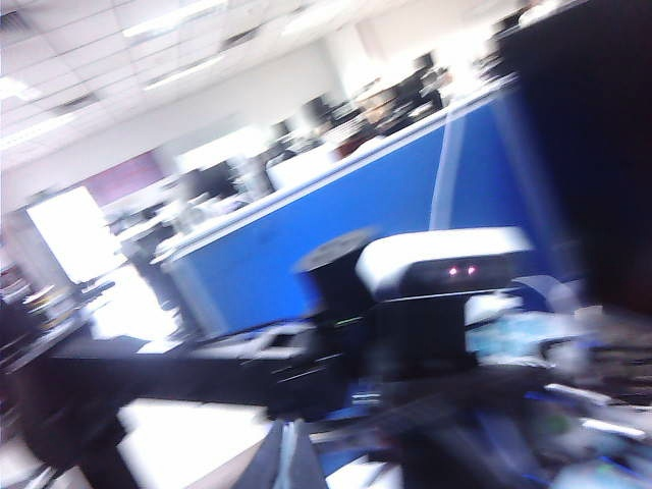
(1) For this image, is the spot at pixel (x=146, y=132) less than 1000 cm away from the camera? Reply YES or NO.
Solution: YES
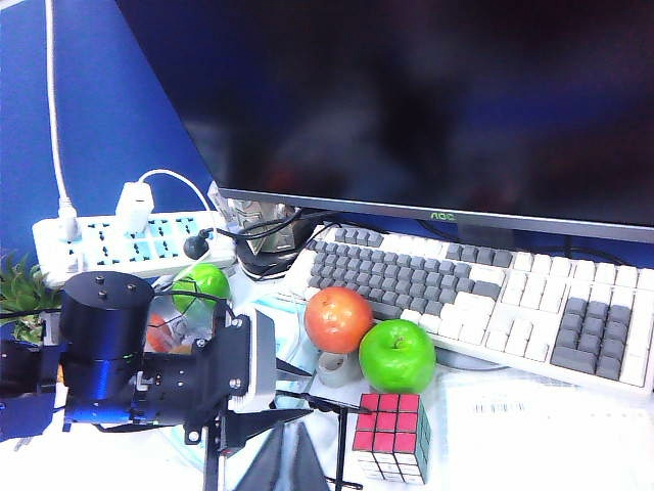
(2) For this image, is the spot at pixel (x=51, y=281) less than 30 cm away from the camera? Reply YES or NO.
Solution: NO
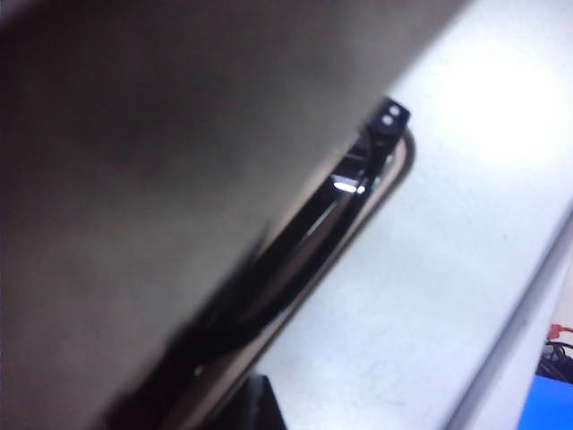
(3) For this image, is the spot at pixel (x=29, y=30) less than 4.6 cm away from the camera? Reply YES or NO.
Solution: NO
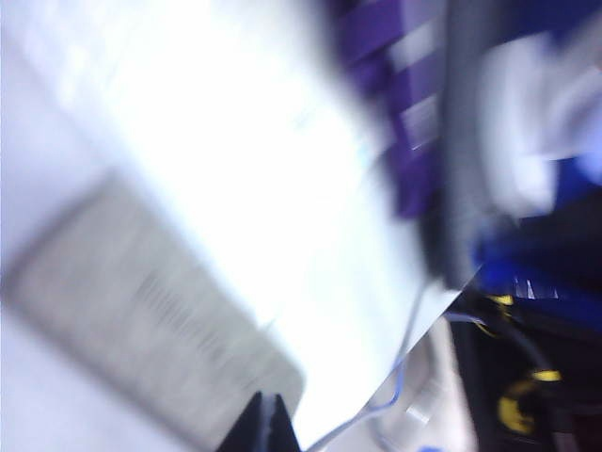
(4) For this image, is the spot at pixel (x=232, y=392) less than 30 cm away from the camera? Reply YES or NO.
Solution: YES
